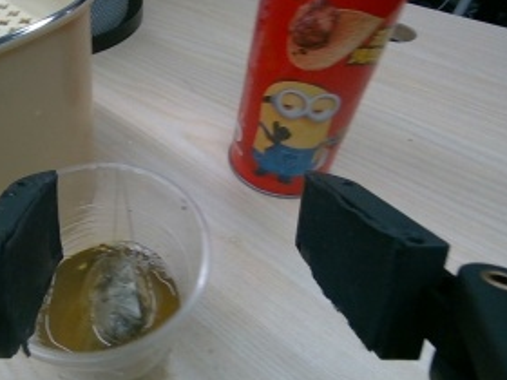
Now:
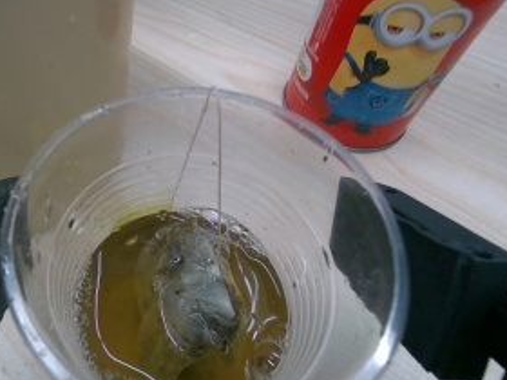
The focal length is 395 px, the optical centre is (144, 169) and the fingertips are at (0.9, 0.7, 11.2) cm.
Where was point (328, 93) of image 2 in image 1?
[254, 151]
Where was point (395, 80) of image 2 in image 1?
[298, 143]
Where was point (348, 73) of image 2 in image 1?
[264, 136]
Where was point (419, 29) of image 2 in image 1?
[304, 107]
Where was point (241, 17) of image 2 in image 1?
[203, 84]
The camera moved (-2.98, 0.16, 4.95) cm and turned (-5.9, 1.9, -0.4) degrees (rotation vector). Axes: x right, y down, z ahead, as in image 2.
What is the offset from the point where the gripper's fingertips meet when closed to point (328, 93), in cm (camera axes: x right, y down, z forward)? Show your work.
Same point in image 1: (254, 151)
Lens distortion: small
Without the rotation = (254, 151) rotated by (5.9, -1.9, 0.4) degrees = (241, 111)
Parallax in x = 241 - 328 = -87 px
Pixels from centre = 241 - 144 = 97 px
Depth = (focal length * move right - pixels from centre * move ahead) / parallax = (395 * (-2.98) - 97 * 4.95) / (-87) = (-1177.1 - 480.15) / (-87) = -1657.25 / (-87) = 19.0 cm
Right of the camera = (x - centre x) * depth / focal length = (328 - 144) * 19.0 / 395 = 8.9 cm
Down from the camera = (y - centre y) * depth / focal length = (93 - 169) * 19.0 / 395 = -3.7 cm
Offset = (right, down, depth) - fingertips = (8.9, -3.7, 19.0) - (0.9, 0.7, 11.2) = (8.0, -4.4, 7.8) cm
Between the fingers? no
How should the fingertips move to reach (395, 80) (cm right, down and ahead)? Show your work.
Same point in image 1: (298, 143)
Lens distortion: small
Without the rotation = (298, 143) rotated by (5.9, -1.9, 0.4) degrees = (285, 103)
Parallax in x = 285 - 395 = -110 px
Pixels from centre = 285 - 144 = 141 px
Depth = (focal length * move right - pixels from centre * move ahead) / parallax = (395 * (-2.98) - 141 * 4.95) / (-110) = (-1177.1 - 697.95) / (-110) = -1875.05 / (-110) = 17.0 cm
Right of the camera = (x - centre x) * depth / focal length = (395 - 144) * 17.0 / 395 = 10.8 cm
Down from the camera = (y - centre y) * depth / focal length = (80 - 169) * 17.0 / 395 = -3.8 cm
Offset = (right, down, depth) - fingertips = (10.8, -3.8, 17.0) - (0.9, 0.7, 11.2) = (9.9, -4.5, 5.8) cm
Between the fingers? no
